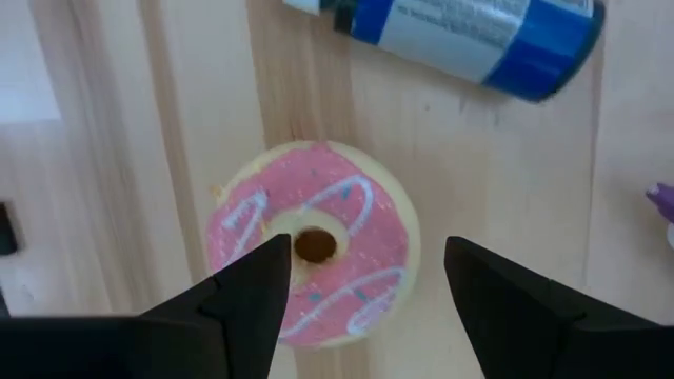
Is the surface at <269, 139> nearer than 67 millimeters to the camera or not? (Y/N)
N
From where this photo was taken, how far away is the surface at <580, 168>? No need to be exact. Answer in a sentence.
The range from the camera to the surface at <580, 168> is 14 centimeters.
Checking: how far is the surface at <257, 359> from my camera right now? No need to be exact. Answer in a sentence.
In this image, the depth of the surface at <257, 359> is roughly 8 centimeters.
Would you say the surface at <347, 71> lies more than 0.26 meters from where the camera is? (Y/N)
N
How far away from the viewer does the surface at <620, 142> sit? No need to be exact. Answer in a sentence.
The estimated depth of the surface at <620, 142> from the camera is 14 centimeters.
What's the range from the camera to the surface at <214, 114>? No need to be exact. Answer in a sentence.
Looking through the camera, the surface at <214, 114> is about 14 centimeters away.
